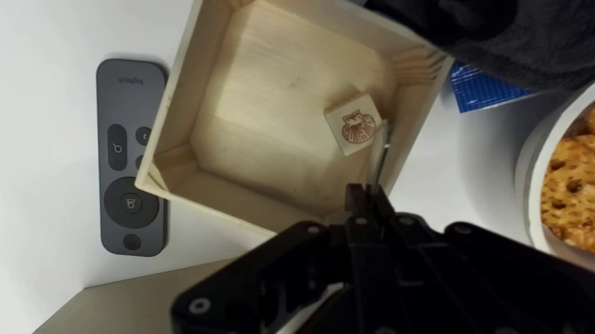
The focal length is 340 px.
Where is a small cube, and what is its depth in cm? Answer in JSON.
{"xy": [355, 127], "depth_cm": 20.9}
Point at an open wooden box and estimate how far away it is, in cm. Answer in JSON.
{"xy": [210, 207], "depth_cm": 19.7}
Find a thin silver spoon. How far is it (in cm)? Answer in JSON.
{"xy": [379, 158], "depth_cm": 15.7}
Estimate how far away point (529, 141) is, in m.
0.22
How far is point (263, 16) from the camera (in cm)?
22.0
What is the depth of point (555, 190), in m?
0.22
